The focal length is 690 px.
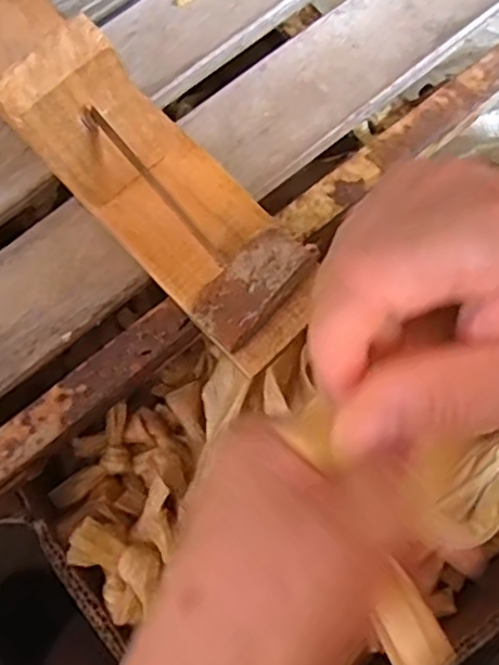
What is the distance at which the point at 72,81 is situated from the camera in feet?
0.737

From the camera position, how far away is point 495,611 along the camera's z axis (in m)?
0.409

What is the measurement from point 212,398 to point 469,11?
0.256 m

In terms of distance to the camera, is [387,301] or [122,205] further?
[122,205]

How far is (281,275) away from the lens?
301 mm

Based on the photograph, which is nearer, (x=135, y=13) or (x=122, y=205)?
(x=122, y=205)

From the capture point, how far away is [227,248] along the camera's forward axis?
316mm

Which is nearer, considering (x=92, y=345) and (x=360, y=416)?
(x=360, y=416)

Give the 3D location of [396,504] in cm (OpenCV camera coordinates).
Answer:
(4.0, 4.6, 20.2)

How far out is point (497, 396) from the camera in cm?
18.8

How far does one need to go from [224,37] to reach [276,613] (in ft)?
0.932

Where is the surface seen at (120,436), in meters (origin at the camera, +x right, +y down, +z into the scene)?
(-0.076, 0.058, 0.419)

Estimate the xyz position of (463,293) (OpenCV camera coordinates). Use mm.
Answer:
(54, -11, 177)

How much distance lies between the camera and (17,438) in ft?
1.061

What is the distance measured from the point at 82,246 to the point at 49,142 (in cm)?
9.7

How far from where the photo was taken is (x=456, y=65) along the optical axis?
1.932 feet

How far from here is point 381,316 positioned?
0.574 ft

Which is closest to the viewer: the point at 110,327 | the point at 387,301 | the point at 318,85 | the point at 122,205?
the point at 387,301

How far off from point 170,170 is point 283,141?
66mm

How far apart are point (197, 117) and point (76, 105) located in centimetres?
12.4

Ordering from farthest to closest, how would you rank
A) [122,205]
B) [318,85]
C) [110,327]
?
[110,327] > [318,85] > [122,205]

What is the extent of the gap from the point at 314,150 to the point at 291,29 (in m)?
0.082

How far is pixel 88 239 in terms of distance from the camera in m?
0.340
